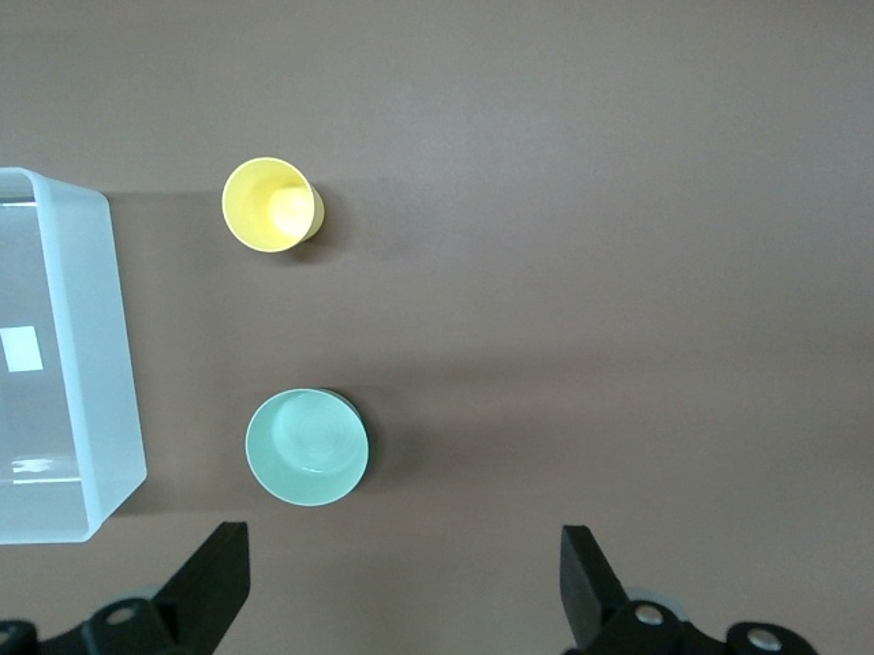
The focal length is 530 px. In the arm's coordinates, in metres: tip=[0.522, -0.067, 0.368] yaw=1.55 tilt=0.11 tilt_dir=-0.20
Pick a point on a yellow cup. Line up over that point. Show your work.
Yellow cup: pixel (271, 208)
Going straight down, the gripper lands at: (438, 320)
Gap right in the image ≈ -0.161 m
Gap up in the image ≈ 0.116 m
Image right, in the arm's axes = (cos(yaw), sin(yaw)) = (cos(1.55), sin(1.55)) = (0.021, 1.000)
Image up, in the arm's axes = (-sin(yaw), cos(yaw)) = (-1.000, 0.021)
Move = gap right * image right + gap up * image up = -0.161 * (0.021, 1.000) + 0.116 * (-1.000, 0.021) = (-0.119, -0.159) m
Target = tip + move = (0.522, -0.067) + (-0.119, -0.159) = (0.403, -0.226) m
Length of the move = sqrt((-0.119)^2 + (-0.159)^2) = 0.199 m
Lined up to begin with (within 0.02 m)? 0.199 >= 0.02, so no
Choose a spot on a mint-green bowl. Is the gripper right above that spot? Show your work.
Mint-green bowl: pixel (307, 450)
Going straight down, the gripper lands at: (438, 320)
Gap right in the image ≈ -0.143 m
Gap up in the image ≈ -0.139 m
Image right, in the arm's axes = (cos(yaw), sin(yaw)) = (cos(1.55), sin(1.55)) = (0.021, 1.000)
Image up, in the arm's axes = (-sin(yaw), cos(yaw)) = (-1.000, 0.021)
Move = gap right * image right + gap up * image up = -0.143 * (0.021, 1.000) + (-0.139) * (-1.000, 0.021) = (0.136, -0.146) m
Target = tip + move = (0.522, -0.067) + (0.136, -0.146) = (0.658, -0.213) m
Length of the move = sqrt(0.136^2 + (-0.146)^2) = 0.200 m
Lined up (within 0.02 m)? 0.200 >= 0.02, so no
